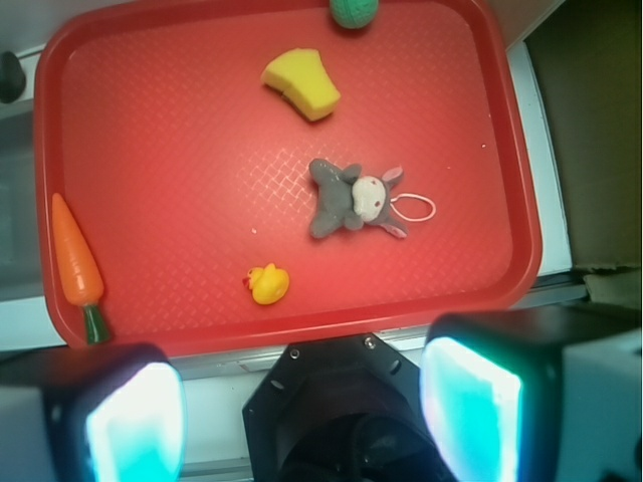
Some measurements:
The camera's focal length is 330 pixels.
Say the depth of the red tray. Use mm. 277 mm
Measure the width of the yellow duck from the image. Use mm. 32 mm
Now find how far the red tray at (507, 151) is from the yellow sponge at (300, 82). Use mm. 185 mm
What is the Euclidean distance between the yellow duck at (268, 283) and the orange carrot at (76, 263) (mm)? 153 mm
